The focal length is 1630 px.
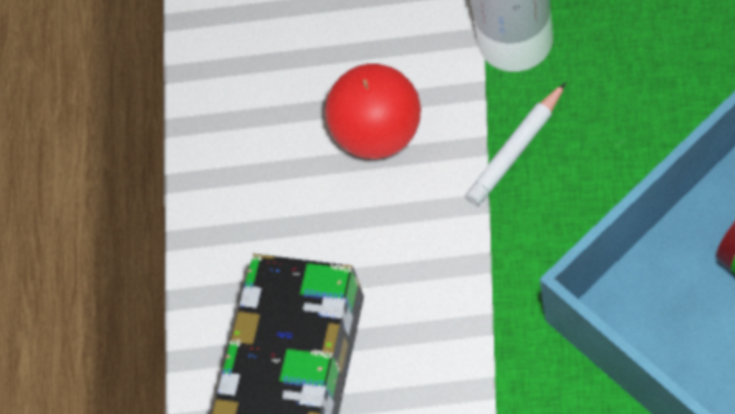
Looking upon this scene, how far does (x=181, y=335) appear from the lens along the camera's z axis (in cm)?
122.4

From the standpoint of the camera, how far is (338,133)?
1230 millimetres

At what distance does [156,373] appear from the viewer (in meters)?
2.181

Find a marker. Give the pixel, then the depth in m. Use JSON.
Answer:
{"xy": [512, 148], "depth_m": 1.235}

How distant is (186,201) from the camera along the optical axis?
4.183 ft

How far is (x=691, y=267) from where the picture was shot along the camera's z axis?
118.1cm

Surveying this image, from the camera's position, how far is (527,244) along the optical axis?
1212 mm

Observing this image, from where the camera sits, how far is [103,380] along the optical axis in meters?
2.188

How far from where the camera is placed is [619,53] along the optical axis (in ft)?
4.183
